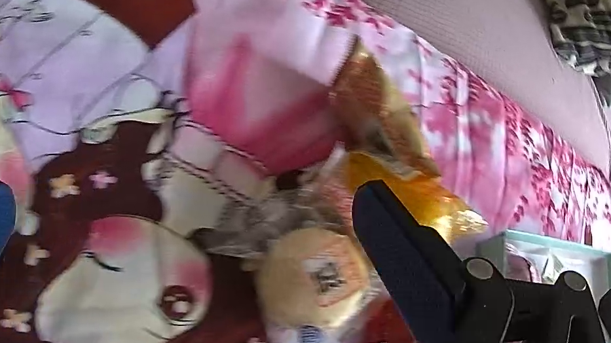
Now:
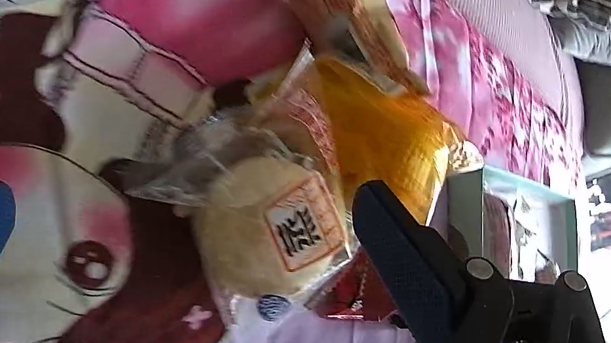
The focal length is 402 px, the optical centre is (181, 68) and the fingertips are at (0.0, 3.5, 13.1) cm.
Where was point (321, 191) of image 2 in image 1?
[347, 248]
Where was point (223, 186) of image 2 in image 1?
[275, 244]
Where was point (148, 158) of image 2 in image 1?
[225, 228]
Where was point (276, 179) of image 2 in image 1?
[313, 239]
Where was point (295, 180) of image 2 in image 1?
[327, 240]
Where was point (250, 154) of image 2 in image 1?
[299, 225]
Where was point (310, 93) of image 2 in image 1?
[341, 180]
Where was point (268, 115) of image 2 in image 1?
[311, 196]
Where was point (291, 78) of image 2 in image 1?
[326, 169]
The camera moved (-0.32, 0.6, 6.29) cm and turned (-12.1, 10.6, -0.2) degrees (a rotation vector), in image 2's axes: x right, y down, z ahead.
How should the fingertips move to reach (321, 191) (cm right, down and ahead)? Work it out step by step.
In image 1: (347, 248)
Lens distortion: too large to triangulate
Depth by eye ≈ 12.8 cm
Right of the camera ≈ 4.9 cm
Down from the camera ≈ 4.2 cm
Offset = (right, down, depth) − fingertips = (4.9, 4.2, 12.8) − (0.0, 3.5, 13.1) = (4.9, 0.7, -0.3) cm
Would closing now pinch that exact spot? maybe
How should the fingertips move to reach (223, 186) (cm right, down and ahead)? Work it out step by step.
In image 1: (275, 244)
Lens distortion: too large to triangulate
Depth by eye ≈ 13.0 cm
Right of the camera = (x − centre x) × depth ÷ focal length = (223 − 181) × 13.0 ÷ 402 = 1.4 cm
Down from the camera = (y − centre y) × depth ÷ focal length = (186 − 68) × 13.0 ÷ 402 = 3.8 cm
Offset = (right, down, depth) − fingertips = (1.4, 3.8, 13.0) − (0.0, 3.5, 13.1) = (1.4, 0.3, -0.1) cm
Would closing now pinch that exact spot? yes
